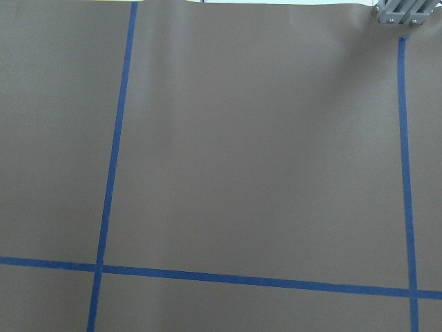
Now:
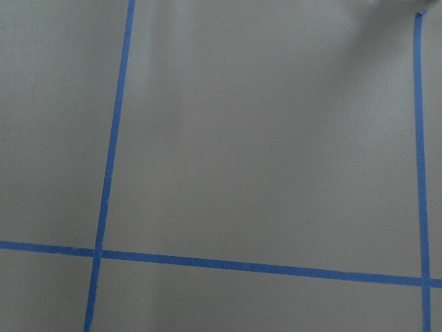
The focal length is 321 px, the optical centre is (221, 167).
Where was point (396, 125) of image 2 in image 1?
[383, 143]
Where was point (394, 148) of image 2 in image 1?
[381, 165]
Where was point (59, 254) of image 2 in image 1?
[61, 269]
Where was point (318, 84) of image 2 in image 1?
[308, 104]
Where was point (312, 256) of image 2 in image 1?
[305, 269]
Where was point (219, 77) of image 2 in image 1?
[215, 98]
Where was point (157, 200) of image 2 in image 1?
[156, 216]
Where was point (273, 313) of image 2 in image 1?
[268, 325]
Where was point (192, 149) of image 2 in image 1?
[189, 167]
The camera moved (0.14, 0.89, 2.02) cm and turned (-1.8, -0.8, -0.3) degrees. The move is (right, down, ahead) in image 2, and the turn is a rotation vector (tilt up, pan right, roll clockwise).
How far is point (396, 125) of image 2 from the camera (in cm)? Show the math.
In image 1: (383, 143)
Lens distortion: small
With the camera's turn undone = (383, 143) rotated by (1.8, 0.8, 0.3) degrees = (389, 133)
Shift in y = 133 - 125 = 8 px, too small to triangulate
Depth by eye ≈ 42.6 cm
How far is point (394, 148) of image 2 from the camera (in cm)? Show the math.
In image 1: (381, 165)
Lens distortion: small
With the camera's turn undone = (381, 165) rotated by (1.8, 0.8, 0.3) degrees = (387, 156)
Shift in y = 156 - 148 = 8 px, too small to triangulate
Depth by eye ≈ 42.0 cm
